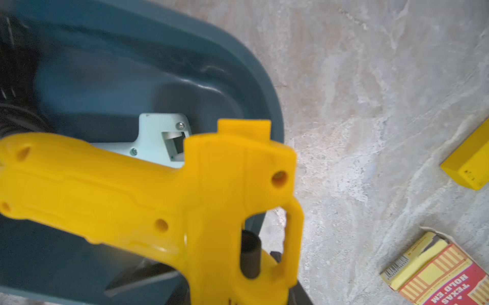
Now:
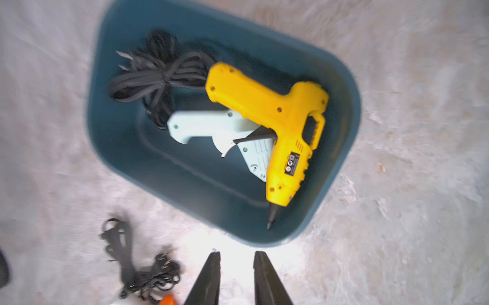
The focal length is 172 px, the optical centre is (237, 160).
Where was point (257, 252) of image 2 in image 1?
moved
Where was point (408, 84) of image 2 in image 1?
[294, 79]
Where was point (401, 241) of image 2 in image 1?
[302, 250]
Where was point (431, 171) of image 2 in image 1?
[324, 176]
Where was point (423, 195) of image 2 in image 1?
[318, 202]
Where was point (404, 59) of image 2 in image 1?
[287, 48]
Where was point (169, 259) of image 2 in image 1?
out of view
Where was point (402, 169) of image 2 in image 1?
[297, 177]
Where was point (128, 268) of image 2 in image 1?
out of view
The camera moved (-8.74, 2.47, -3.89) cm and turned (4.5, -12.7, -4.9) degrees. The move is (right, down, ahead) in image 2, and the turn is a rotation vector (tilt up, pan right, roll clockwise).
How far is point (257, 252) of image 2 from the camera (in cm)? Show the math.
Same point in image 1: it moved, so can't triangulate
Depth by eye ≈ 9.2 cm
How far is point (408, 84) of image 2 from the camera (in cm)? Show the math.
Same point in image 1: (294, 79)
Lens distortion: small
With the camera's turn undone = (294, 79) rotated by (-4.5, 12.7, 4.9) degrees = (345, 94)
Parallax in x = 345 − 408 = -63 px
Pixels from centre = 345 − 237 = 108 px
Depth = (focal length × move right − pixels from centre × move ahead) / parallax = (172 × (-8.74) − 108 × (-3.89)) / (-63) = (-1503.28 − (-420.12)) / (-63) = -1083.16 / (-63) = 17.2 cm
